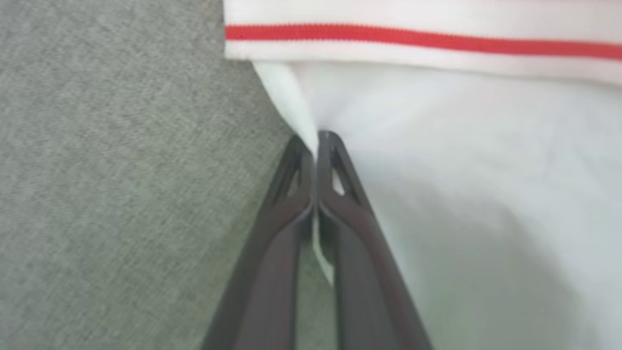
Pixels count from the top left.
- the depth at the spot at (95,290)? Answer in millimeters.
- 110 millimeters
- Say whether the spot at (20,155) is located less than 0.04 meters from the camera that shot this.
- no
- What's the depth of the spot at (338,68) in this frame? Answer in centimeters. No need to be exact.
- 9 centimeters
